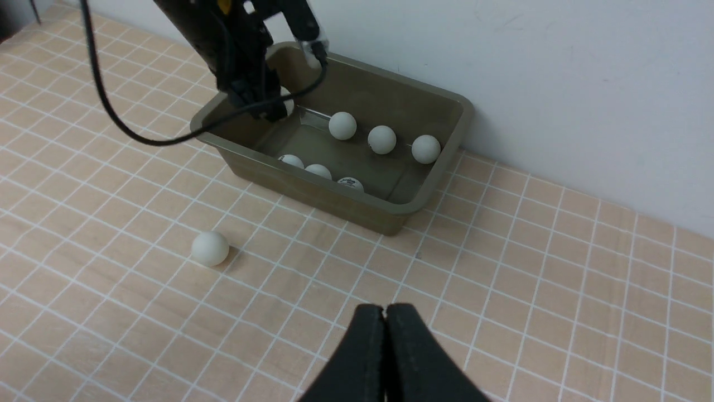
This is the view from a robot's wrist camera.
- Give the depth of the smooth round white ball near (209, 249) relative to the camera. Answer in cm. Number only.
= 57.3
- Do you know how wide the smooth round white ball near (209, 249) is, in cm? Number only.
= 4.1
